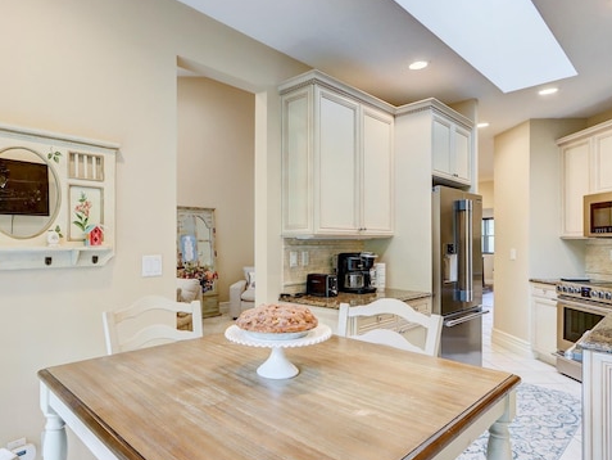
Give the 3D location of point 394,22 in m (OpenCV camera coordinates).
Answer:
(0.57, -1.35, 2.60)

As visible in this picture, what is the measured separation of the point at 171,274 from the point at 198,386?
1196mm

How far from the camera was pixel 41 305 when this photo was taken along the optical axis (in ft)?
5.63

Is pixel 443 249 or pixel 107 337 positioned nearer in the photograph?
pixel 107 337

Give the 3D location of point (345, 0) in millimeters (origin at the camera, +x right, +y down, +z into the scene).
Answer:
(227, -1361, 2347)

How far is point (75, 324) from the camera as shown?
182 centimetres

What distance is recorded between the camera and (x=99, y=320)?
191 cm

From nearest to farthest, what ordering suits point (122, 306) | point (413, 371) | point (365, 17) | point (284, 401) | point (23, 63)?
point (284, 401) < point (413, 371) < point (23, 63) < point (122, 306) < point (365, 17)

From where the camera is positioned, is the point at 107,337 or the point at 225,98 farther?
the point at 225,98

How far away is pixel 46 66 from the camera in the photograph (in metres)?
1.77

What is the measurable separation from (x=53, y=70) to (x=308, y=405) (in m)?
1.90

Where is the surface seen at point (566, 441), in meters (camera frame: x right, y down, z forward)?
(1.70, 1.39, 2.65)

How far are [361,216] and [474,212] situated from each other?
1189 millimetres

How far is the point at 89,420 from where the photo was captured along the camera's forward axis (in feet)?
3.04

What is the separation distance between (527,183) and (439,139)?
179 cm

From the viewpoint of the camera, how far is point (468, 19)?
2669 mm

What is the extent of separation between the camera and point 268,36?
2.74 metres

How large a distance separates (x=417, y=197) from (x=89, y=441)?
305cm

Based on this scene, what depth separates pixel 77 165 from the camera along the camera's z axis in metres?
1.82

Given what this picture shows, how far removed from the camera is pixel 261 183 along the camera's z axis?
290cm

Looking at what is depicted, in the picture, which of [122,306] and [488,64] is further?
[488,64]

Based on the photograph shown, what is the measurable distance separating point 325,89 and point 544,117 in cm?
310

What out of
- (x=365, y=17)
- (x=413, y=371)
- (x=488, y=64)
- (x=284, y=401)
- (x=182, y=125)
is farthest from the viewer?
(x=182, y=125)
